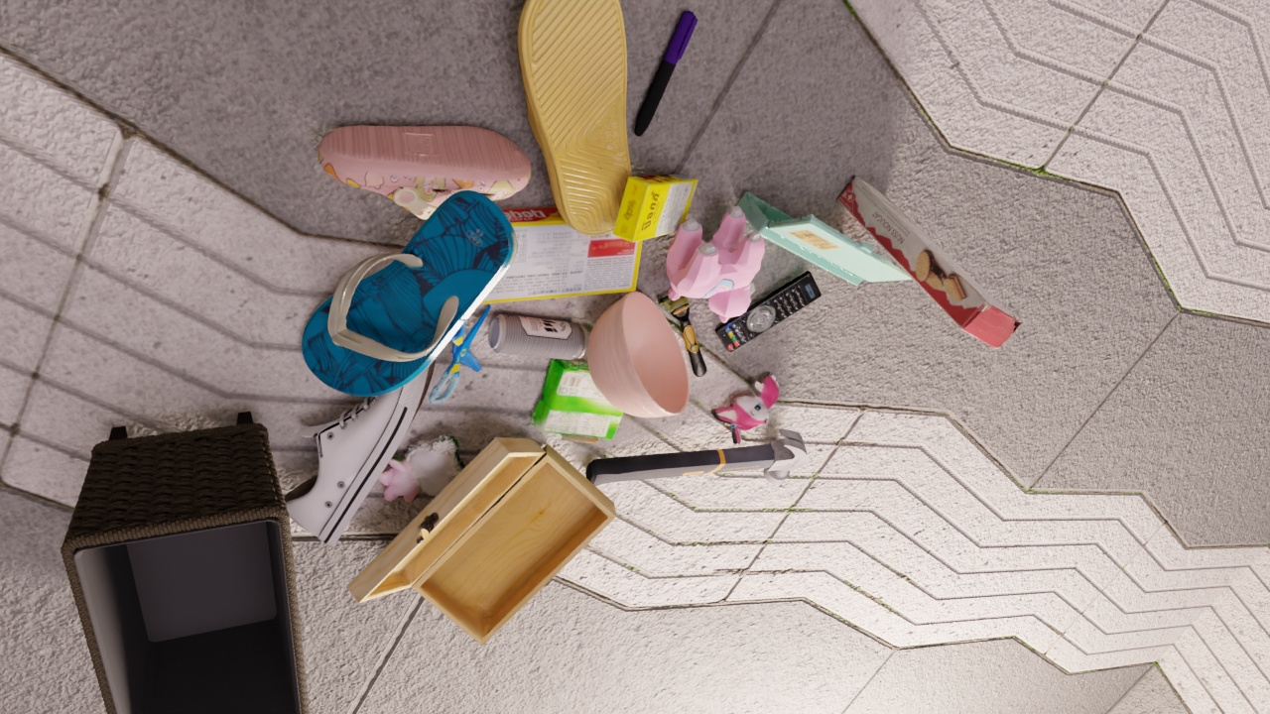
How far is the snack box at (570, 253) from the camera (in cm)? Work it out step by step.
Edges: (488, 295), (636, 284)
Real size parallel to the image plane ~ 16.1 cm
Apparent size = sqrt((636 - 488)**2 + (295 - 284)**2) = 148 px
Focal length ~ 910 px
Distance from the camera = focal length * real size / apparent size = 910 * 16.1 / 148 = 99.0 cm
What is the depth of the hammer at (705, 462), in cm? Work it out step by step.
Edges: (592, 483), (805, 449)
Real size parallel to the image plane ~ 29.3 cm
Apparent size = sqrt((805 - 592)**2 + (483 - 449)**2) = 216 px
Distance from the camera = focal length * real size / apparent size = 910 * 29.3 / 216 = 123.4 cm
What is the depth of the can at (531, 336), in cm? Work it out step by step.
Edges: (488, 332), (586, 341)
Real size parallel to the image plane ~ 11.1 cm
Apparent size = sqrt((586 - 488)**2 + (341 - 332)**2) = 98 px
Distance from the camera = focal length * real size / apparent size = 910 * 11.1 / 98 = 103.1 cm
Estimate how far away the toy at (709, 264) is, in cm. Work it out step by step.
Edges: (728, 211), (728, 321)
Real size parallel to the image plane ~ 12.7 cm
Apparent size = 321 - 211 = 110 px
Distance from the camera = focal length * real size / apparent size = 910 * 12.7 / 110 = 105.1 cm
